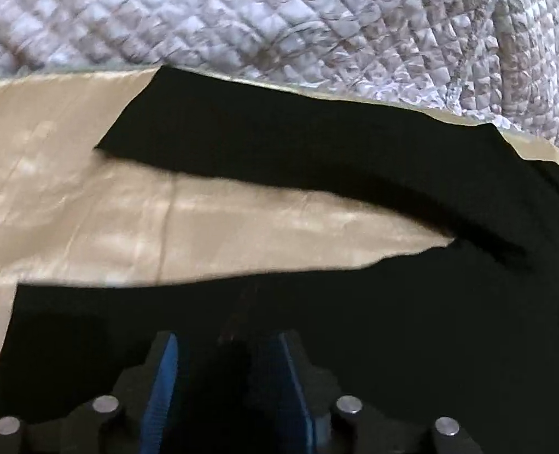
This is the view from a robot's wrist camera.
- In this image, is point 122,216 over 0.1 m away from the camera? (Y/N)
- Y
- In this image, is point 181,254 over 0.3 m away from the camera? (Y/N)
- N
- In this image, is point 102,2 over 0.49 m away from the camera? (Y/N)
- N
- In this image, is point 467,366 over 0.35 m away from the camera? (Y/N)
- N
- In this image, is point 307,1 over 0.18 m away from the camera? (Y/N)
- Y
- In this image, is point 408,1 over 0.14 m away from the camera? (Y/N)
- Y
